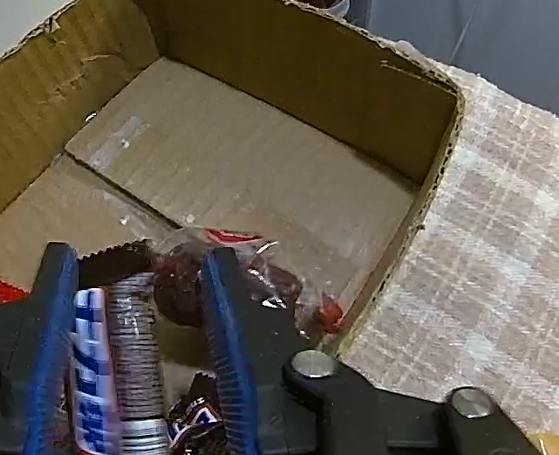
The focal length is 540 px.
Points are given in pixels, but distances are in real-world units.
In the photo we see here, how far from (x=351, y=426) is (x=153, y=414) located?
85mm

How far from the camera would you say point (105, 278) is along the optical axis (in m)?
0.155

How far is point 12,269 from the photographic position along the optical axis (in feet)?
0.710

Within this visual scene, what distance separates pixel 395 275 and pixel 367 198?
0.036m

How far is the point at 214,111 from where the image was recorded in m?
0.255

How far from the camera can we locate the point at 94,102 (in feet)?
0.818

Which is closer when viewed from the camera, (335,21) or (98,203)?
(335,21)

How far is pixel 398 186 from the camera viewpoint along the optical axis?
0.769 ft

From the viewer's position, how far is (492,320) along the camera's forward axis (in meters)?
0.210

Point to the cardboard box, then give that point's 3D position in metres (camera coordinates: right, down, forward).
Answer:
(269, 62), at (-0.003, -0.074, 0.237)

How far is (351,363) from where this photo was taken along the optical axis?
0.204 metres

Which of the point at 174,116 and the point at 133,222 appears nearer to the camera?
the point at 133,222

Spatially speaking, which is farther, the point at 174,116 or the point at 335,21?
the point at 174,116

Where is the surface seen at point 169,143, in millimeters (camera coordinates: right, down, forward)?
(-51, -39, 245)

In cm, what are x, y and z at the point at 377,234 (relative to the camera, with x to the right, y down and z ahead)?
(4.1, 0.4, 22.4)

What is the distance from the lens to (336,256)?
22.0cm

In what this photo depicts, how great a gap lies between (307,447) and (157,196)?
0.173m

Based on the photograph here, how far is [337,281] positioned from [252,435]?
0.459ft
